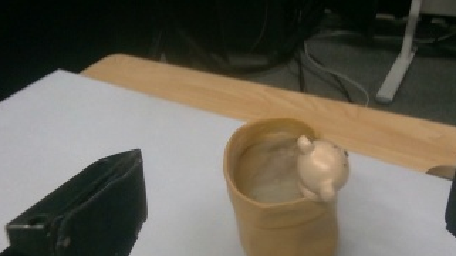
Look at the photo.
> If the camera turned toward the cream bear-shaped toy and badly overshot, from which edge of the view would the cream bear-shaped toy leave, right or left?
left
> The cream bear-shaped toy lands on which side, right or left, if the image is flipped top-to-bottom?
right
